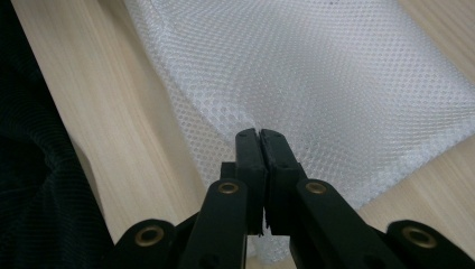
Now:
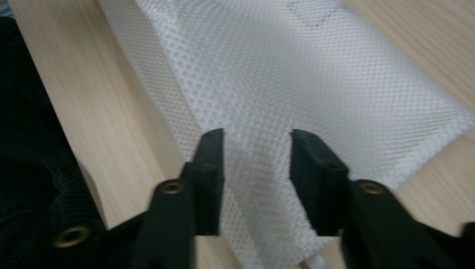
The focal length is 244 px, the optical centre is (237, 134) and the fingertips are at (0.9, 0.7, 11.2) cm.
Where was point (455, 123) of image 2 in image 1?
[472, 118]
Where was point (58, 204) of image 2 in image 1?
[50, 184]
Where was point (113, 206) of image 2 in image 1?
[109, 188]
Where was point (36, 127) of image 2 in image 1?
[26, 100]
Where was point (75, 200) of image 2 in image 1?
[68, 180]
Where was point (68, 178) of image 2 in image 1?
[61, 157]
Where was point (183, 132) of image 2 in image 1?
[186, 112]
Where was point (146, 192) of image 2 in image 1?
[143, 174]
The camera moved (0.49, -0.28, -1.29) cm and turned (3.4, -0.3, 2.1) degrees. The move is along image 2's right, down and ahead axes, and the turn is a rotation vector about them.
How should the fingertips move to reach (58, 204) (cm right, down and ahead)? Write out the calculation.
Match in image 1: (50, 184)
Lens distortion: small
With the camera's turn undone = (50, 184) rotated by (-3.4, 0.3, -2.1) degrees = (51, 206)
Shift in x = 51 - 58 = -7 px, too small to triangulate
Estimated depth ~ 16.5 cm
Right of the camera = (x - centre x) * depth / focal length = (58 - 237) * 16.5 / 244 = -12.1 cm
Down from the camera = (y - centre y) * depth / focal length = (204 - 134) * 16.5 / 244 = 4.7 cm
From the fingertips = (right, down, depth) - fingertips = (-12.1, 4.7, 16.5) - (0.9, 0.7, 11.2) = (-13.0, 4.0, 5.3) cm
Between the fingers? no
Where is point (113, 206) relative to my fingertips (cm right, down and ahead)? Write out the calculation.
Match in image 1: (109, 188)
Lens distortion: small
With the camera's turn undone = (109, 188) rotated by (-3.4, 0.3, -2.1) degrees = (111, 208)
Shift in x = 111 - 113 = -2 px, too small to triangulate
Estimated depth ~ 17.3 cm
Right of the camera = (x - centre x) * depth / focal length = (113 - 237) * 17.3 / 244 = -8.8 cm
Down from the camera = (y - centre y) * depth / focal length = (206 - 134) * 17.3 / 244 = 5.1 cm
From the fingertips = (right, down, depth) - fingertips = (-8.8, 5.1, 17.3) - (0.9, 0.7, 11.2) = (-9.7, 4.4, 6.1) cm
Between the fingers? no
